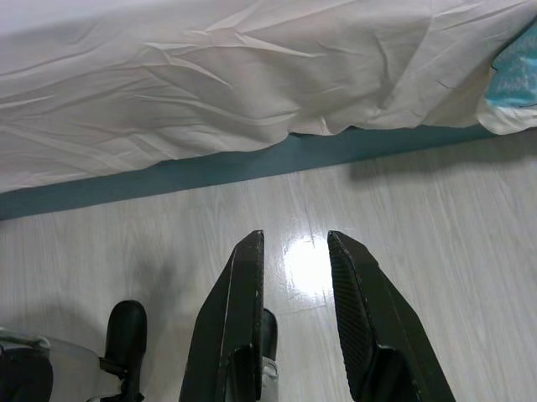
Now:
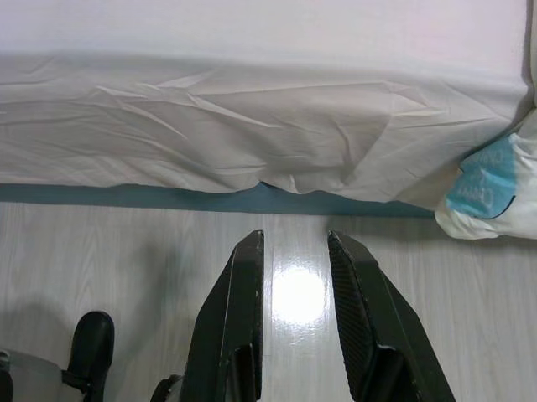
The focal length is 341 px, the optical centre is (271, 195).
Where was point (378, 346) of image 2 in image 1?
on the gripper
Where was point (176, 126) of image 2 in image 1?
[222, 74]
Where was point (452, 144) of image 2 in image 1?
[487, 40]
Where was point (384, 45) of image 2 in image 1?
out of view
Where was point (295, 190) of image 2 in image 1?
[328, 132]
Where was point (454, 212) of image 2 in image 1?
[497, 108]
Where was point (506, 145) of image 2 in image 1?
out of view
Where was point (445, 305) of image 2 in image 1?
[479, 222]
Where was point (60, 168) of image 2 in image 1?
[98, 155]
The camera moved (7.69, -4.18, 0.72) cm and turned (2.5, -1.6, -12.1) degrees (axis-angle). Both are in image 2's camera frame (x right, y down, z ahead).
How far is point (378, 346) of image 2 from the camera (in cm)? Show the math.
Match in image 1: it moves with the camera, so can't triangulate
Estimated depth ~ 6.7 cm
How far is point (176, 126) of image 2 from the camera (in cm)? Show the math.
Match in image 1: (222, 74)
Lens distortion: small
With the camera's turn undone = (222, 74) rotated by (-2.5, 1.6, 12.1) degrees = (257, 84)
Parallax in x = 257 - 176 = 81 px
Pixels from centre = 257 - 271 = -14 px
Depth = (focal length * move right - pixels from centre * move ahead) / parallax = (341 * 7.69 - (-14) * 0.72) / 81 = (2622.29 - (-10.08)) / 81 = 2632.37 / 81 = 32.5 cm
